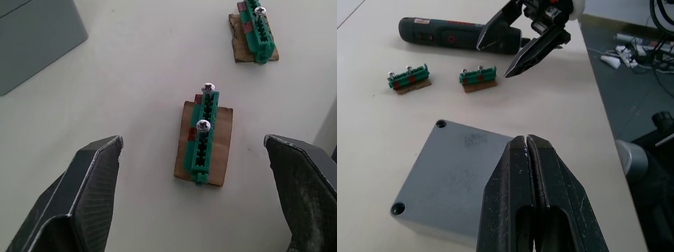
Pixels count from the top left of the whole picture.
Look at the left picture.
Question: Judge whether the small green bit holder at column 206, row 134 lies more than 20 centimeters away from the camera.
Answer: No.

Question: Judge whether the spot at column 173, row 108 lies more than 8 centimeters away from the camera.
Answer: Yes.

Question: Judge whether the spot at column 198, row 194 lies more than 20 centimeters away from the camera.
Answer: No.

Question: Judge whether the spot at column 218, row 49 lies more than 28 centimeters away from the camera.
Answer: No.

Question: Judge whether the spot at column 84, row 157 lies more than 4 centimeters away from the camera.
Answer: Yes.

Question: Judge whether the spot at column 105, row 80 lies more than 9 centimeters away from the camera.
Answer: Yes.

